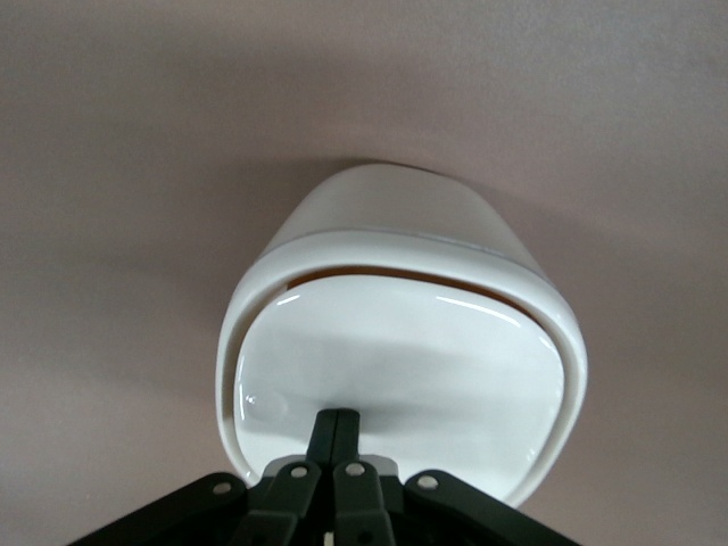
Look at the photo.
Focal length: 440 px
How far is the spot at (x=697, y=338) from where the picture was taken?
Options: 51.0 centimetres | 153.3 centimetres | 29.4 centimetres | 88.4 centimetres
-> 29.4 centimetres
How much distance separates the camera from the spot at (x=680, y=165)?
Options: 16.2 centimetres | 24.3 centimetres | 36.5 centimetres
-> 24.3 centimetres
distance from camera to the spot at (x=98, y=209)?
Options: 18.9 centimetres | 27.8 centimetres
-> 27.8 centimetres
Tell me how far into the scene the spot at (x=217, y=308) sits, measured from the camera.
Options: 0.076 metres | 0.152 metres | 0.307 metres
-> 0.307 metres
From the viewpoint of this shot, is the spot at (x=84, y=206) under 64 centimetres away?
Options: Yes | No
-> Yes
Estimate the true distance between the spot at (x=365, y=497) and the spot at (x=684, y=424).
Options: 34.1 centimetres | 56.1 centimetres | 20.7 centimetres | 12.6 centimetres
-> 34.1 centimetres
